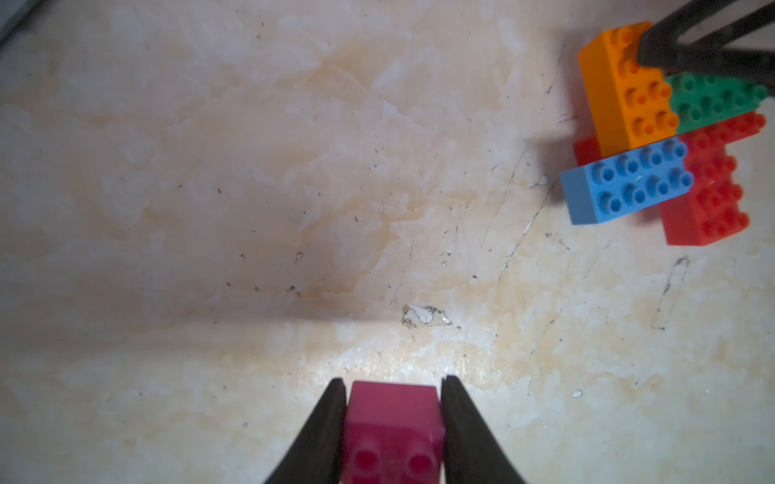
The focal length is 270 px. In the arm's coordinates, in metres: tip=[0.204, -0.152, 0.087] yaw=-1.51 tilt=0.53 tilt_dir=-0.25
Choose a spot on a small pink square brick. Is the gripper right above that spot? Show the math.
Small pink square brick: pixel (394, 423)
Where the gripper would land: (390, 392)
Gap right in the image ≈ -0.002 m
Gap up in the image ≈ -0.001 m
Image right, in the arm's axes = (cos(yaw), sin(yaw)) = (cos(-1.51), sin(-1.51)) = (0.061, -0.998)
Image up, in the arm's axes = (-sin(yaw), cos(yaw)) = (0.998, 0.061)
Move = gap right · image right + gap up · image up = -0.002 · (0.061, -0.998) + (-0.001) · (0.998, 0.061) = (-0.001, 0.002) m
New position = tip + move = (0.204, -0.152) + (-0.001, 0.002) = (0.203, -0.150) m
Distance to move = √((-0.001)² + 0.002²) = 0.002 m
Lined up (within 0.02 m)? 0.002 < 0.02, so yes
